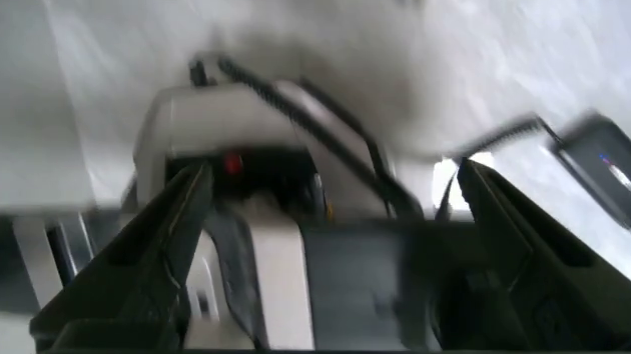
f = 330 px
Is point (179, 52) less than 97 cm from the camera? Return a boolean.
true
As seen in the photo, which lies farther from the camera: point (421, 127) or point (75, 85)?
point (75, 85)
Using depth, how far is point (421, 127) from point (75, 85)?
88 cm
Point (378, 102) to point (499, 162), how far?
27 cm
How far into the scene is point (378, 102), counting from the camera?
68 cm
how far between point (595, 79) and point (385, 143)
38 cm
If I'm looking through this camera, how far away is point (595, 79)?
57 cm
